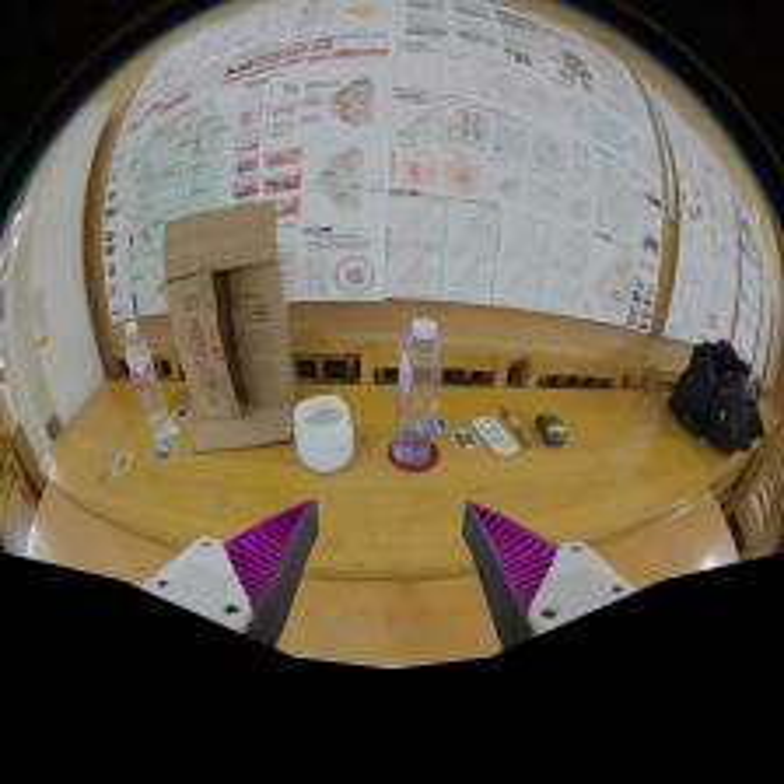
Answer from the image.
Does the white cup have a width below 6 cm?
=> No.
is the white cup down or up from the tall cardboard box at 225,281 in the frame
=> down
